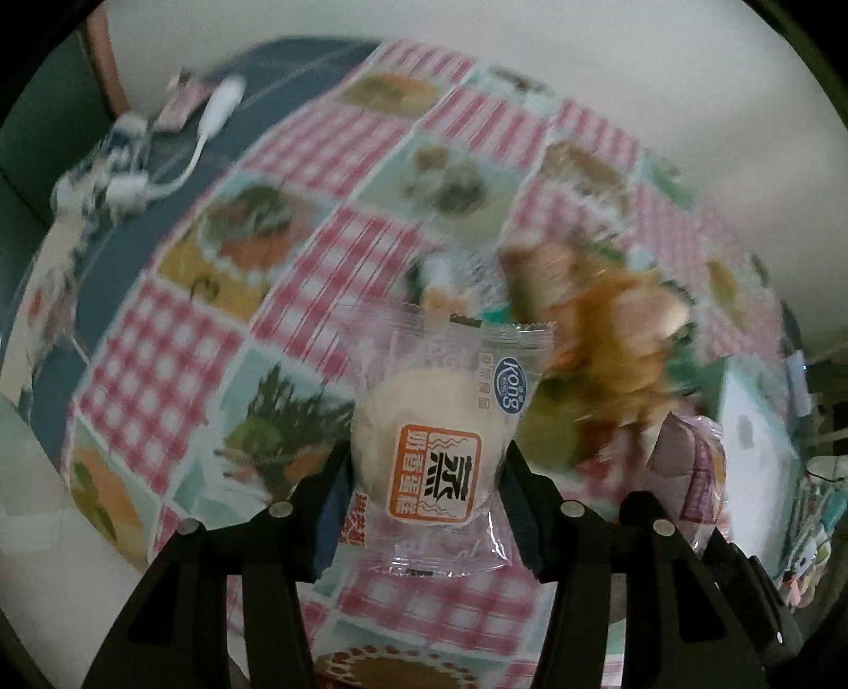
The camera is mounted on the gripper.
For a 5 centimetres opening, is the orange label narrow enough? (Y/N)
Y.

